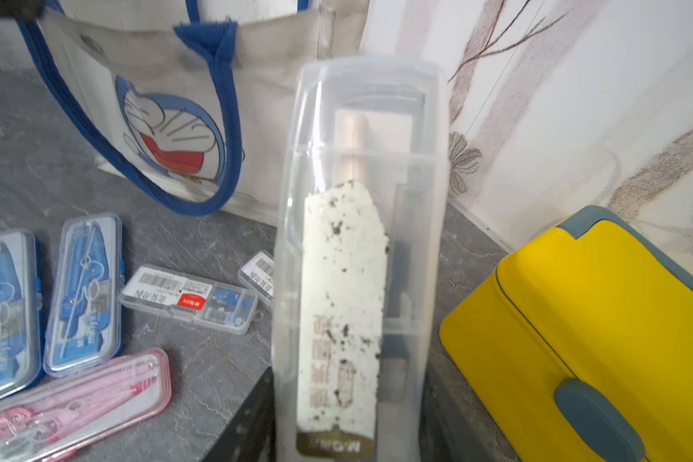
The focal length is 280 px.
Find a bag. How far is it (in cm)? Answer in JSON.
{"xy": [156, 84], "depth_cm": 19.0}
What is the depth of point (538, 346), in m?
0.20
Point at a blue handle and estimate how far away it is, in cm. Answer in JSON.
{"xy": [216, 33], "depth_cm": 17.1}
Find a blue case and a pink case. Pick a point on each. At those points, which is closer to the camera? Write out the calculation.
Blue case: at (83, 330), depth ≈ 25.1 cm
Pink case: at (23, 433), depth ≈ 20.3 cm
Comparison: 20.3 < 25.1
Closer: pink case
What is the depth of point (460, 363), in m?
0.29
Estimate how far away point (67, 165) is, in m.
0.37
